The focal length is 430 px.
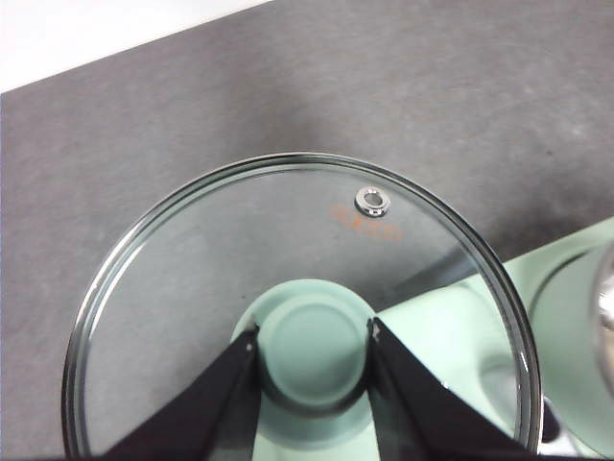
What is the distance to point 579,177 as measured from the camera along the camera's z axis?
41.7 centimetres

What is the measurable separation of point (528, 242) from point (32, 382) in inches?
17.70

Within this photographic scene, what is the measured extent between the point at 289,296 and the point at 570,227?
37.4cm

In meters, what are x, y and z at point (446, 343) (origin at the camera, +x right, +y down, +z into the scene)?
(0.077, 0.066, 0.255)

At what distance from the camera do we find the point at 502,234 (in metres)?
0.401

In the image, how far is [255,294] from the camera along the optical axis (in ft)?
0.567

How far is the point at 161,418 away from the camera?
0.077m

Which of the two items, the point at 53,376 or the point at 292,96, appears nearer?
the point at 53,376

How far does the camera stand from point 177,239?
0.163m

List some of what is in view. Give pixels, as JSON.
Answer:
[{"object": "glass lid", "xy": [220, 278]}]

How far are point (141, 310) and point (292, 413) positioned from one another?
8.2 cm

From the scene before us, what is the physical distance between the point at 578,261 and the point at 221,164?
31.7 centimetres

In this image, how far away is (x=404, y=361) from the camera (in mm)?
94

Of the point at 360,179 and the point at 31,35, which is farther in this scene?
the point at 31,35

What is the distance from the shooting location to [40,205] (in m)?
0.424

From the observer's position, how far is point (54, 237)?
0.412m

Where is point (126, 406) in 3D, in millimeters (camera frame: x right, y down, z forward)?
(-66, 61, 153)

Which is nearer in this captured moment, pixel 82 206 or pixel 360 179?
pixel 360 179
